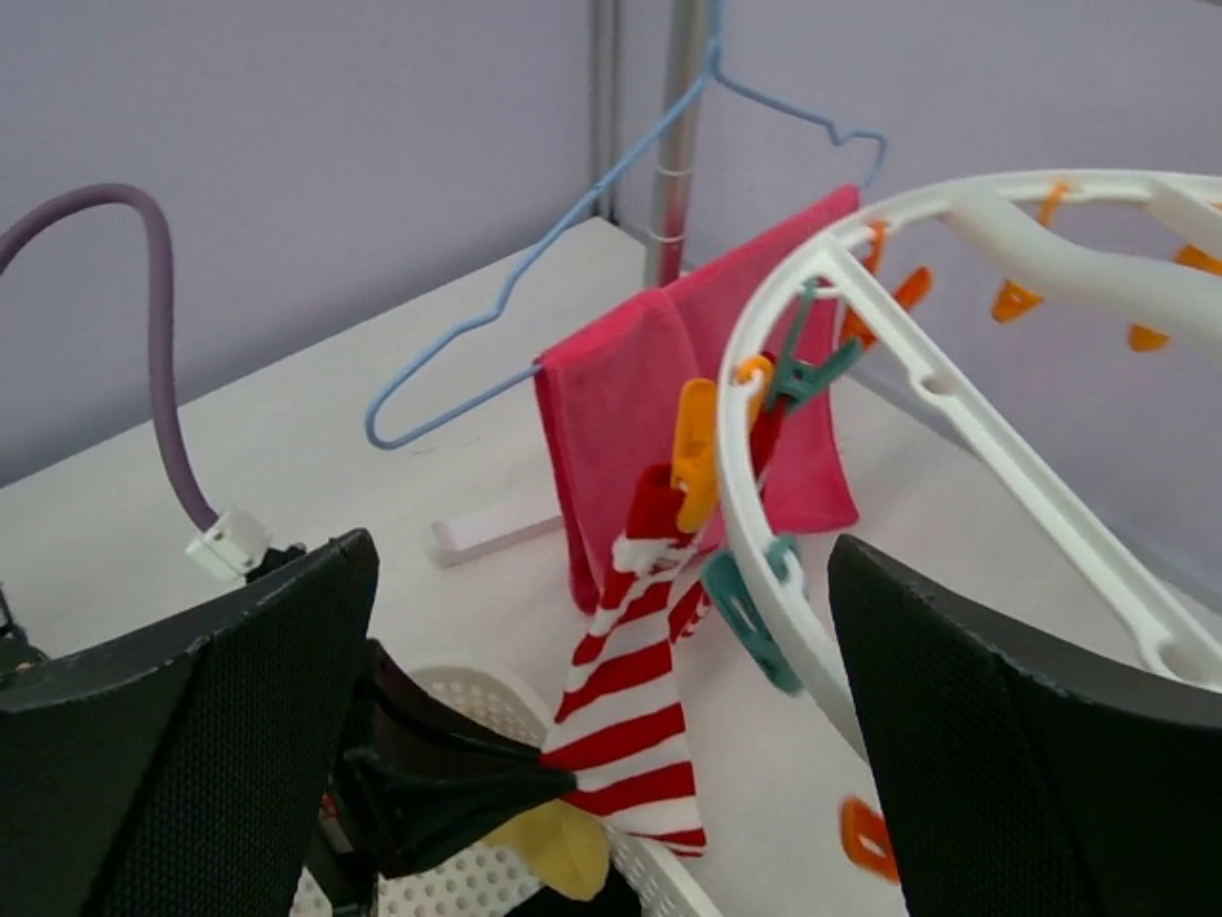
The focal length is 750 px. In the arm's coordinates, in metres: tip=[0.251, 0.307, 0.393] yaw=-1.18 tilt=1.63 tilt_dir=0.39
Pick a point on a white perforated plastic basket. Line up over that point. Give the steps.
White perforated plastic basket: pixel (485, 879)
Where the gripper would land: below the image
Gap right in the image ≈ -0.070 m
Gap up in the image ≈ 0.031 m
Image right, in the arm's axes = (cos(yaw), sin(yaw)) = (cos(-1.18), sin(-1.18)) = (0.381, -0.925)
Image up, in the arm's axes = (-sin(yaw), cos(yaw)) = (0.925, 0.381)
Move = gap right × image right + gap up × image up = -0.070 × (0.381, -0.925) + 0.031 × (0.925, 0.381) = (0.002, 0.077) m
New position = tip + move = (0.251, 0.307) + (0.002, 0.077) = (0.253, 0.384) m
Distance to move = √(0.002² + 0.077²) = 0.077 m
Already lined up (within 0.02 m)? 0.077 ≥ 0.02, so no
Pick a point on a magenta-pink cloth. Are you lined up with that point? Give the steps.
Magenta-pink cloth: pixel (608, 383)
Where the gripper would land: below the image
Gap right in the image ≈ 0.001 m
Gap up in the image ≈ 0.212 m
Image right, in the arm's axes = (cos(yaw), sin(yaw)) = (cos(-1.18), sin(-1.18)) = (0.381, -0.925)
Image up, in the arm's axes = (-sin(yaw), cos(yaw)) = (0.925, 0.381)
Move = gap right × image right + gap up × image up = 0.001 × (0.381, -0.925) + 0.212 × (0.925, 0.381) = (0.196, 0.080) m
New position = tip + move = (0.251, 0.307) + (0.196, 0.080) = (0.447, 0.387) m
Distance to move = √(0.196² + 0.080²) = 0.212 m
Lined up (within 0.02 m)? 0.212 ≥ 0.02, so no
